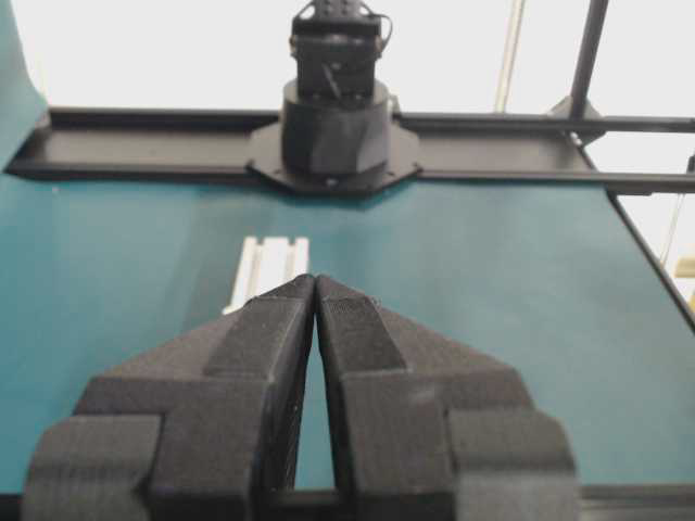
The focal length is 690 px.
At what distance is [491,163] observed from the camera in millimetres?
857

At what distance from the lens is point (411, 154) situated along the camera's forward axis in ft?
2.76

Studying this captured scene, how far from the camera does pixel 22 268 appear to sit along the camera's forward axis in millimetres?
635

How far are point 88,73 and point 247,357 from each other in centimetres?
113.1

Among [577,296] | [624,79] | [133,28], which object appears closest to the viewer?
[577,296]

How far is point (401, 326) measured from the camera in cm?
12.1

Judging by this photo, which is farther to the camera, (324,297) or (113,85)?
(113,85)

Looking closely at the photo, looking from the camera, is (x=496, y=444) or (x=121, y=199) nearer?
(x=496, y=444)

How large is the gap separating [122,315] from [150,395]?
1.672 feet

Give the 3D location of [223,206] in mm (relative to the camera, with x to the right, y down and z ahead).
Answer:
(-122, -53, 747)

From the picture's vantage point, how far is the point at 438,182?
2.654 feet

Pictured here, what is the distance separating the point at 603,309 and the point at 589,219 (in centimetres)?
17.0

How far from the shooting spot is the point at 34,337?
0.55m

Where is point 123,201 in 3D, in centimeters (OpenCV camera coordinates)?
(-23.3, -6.0, 75.5)

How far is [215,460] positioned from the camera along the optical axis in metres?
0.08

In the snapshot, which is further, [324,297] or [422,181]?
[422,181]

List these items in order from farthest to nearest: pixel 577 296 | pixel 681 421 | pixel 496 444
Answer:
pixel 577 296, pixel 681 421, pixel 496 444

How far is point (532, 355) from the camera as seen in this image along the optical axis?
542 mm

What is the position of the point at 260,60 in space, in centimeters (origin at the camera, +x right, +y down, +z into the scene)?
(-12.4, -32.1, 113.2)

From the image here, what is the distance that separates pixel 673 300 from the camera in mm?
611

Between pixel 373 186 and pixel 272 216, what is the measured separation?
118 millimetres

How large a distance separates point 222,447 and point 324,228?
2.065ft

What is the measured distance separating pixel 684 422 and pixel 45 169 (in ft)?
2.26
